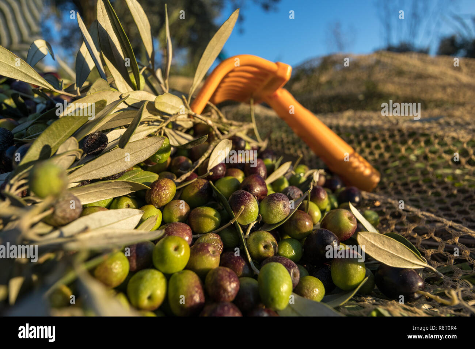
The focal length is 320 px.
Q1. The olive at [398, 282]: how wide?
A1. 15 millimeters

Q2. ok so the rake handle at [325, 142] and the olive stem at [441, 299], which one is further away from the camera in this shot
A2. the rake handle

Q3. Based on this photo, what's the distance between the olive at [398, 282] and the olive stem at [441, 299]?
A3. 18 millimeters

